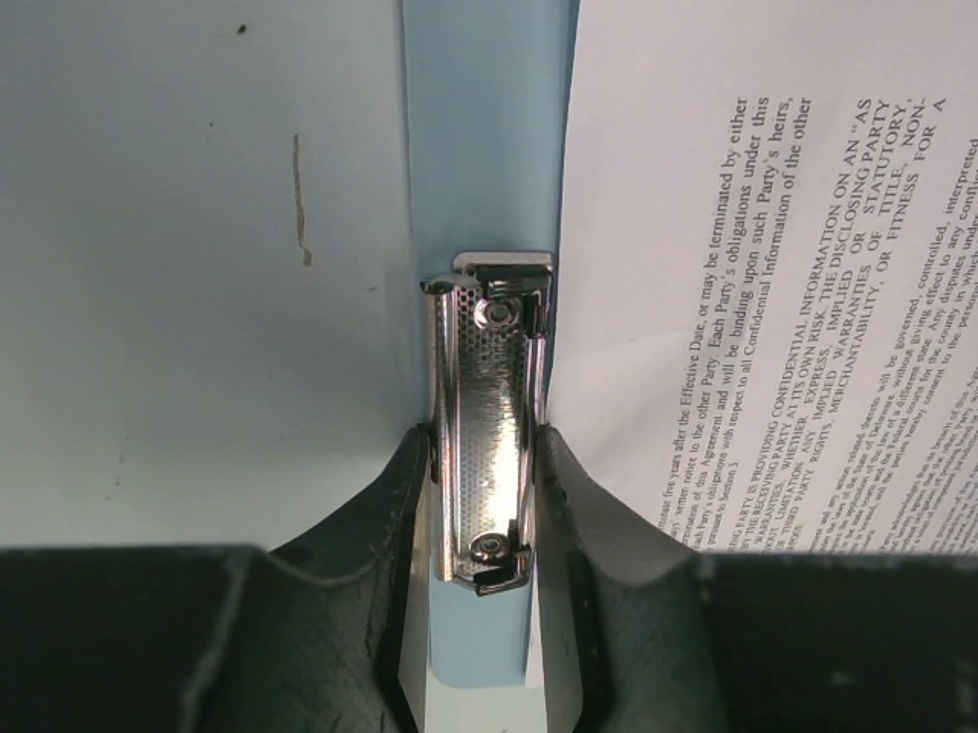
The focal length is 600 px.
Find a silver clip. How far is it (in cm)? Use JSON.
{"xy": [491, 306], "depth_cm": 12.8}
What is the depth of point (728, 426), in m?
0.172
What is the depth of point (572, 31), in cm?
10.7
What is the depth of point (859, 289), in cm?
15.7
